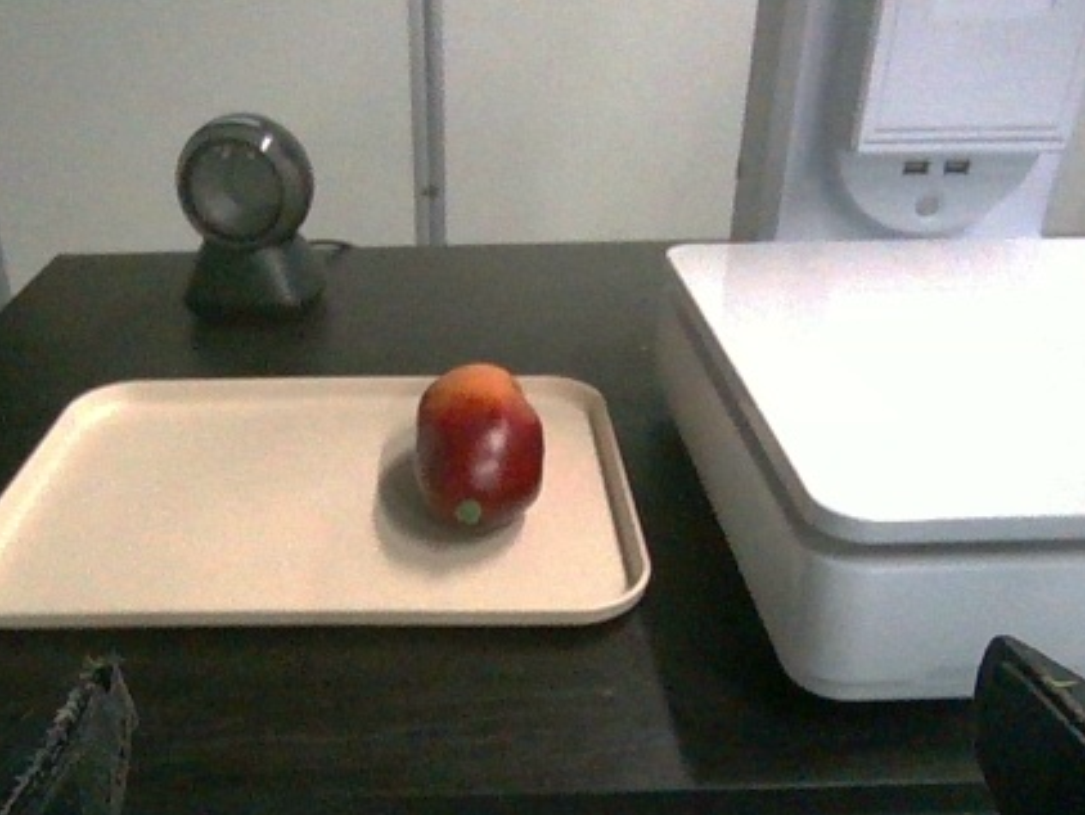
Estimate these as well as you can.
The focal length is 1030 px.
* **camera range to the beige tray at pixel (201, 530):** 49 cm
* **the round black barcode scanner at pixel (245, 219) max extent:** 14 cm
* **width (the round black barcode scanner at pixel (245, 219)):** 8 cm
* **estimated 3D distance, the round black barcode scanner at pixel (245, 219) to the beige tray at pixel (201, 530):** 30 cm
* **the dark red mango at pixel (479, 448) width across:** 6 cm
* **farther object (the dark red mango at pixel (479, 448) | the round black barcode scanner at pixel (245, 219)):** the round black barcode scanner
